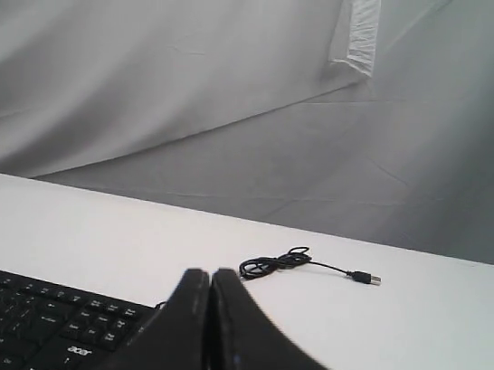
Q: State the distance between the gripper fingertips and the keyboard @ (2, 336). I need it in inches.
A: 13.5
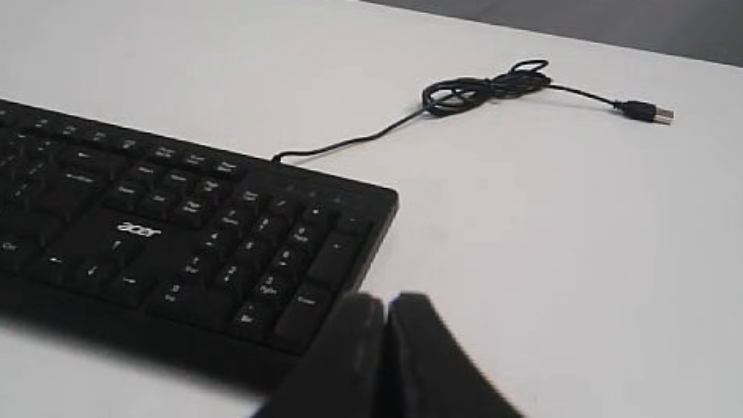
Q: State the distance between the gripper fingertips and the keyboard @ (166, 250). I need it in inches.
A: 10.6
